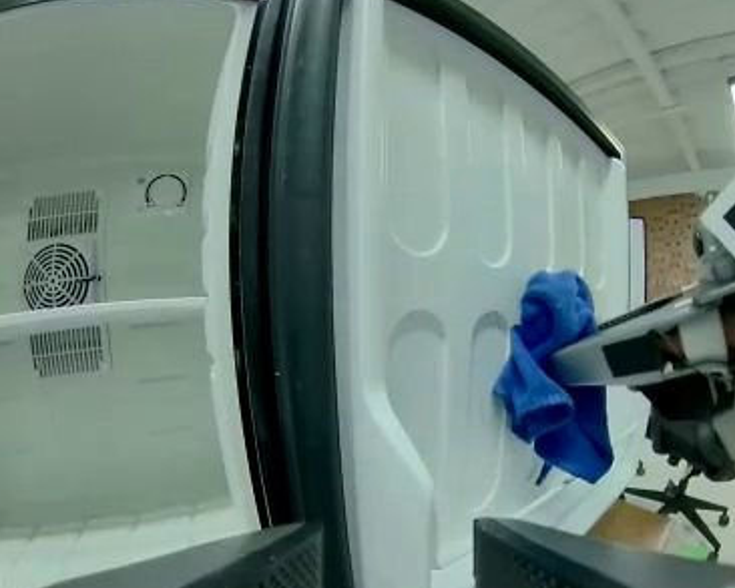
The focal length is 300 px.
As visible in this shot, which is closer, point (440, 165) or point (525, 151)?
point (440, 165)

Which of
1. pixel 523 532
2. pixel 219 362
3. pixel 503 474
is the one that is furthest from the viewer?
pixel 503 474

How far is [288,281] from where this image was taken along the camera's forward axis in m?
0.119

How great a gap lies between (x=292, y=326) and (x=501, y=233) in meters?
0.153

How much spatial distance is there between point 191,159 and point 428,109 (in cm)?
29.0

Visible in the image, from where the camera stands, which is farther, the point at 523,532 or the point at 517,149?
the point at 517,149

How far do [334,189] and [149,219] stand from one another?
295mm

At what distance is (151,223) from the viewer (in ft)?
1.033

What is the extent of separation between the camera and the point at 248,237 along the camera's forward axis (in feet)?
0.395

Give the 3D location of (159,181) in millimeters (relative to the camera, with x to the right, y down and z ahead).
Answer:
(-235, -138, 321)

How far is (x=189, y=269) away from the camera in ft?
1.079

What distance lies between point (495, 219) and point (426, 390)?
12.2cm

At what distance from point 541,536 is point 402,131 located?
187 mm

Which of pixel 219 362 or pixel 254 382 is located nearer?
pixel 254 382

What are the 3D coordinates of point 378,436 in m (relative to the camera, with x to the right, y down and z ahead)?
(0.004, 0.057, 0.112)

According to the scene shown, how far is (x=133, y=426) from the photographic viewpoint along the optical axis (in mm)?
284

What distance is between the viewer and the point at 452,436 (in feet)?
0.557

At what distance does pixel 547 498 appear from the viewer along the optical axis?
202 mm

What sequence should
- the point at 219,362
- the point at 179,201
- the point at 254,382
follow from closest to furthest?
the point at 254,382 → the point at 219,362 → the point at 179,201

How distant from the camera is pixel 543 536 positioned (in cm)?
5.4

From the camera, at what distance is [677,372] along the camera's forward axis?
0.101 meters

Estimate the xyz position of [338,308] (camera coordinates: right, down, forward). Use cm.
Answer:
(-1.3, 0.6, 13.3)

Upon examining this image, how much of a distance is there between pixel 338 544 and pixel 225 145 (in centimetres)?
22.0
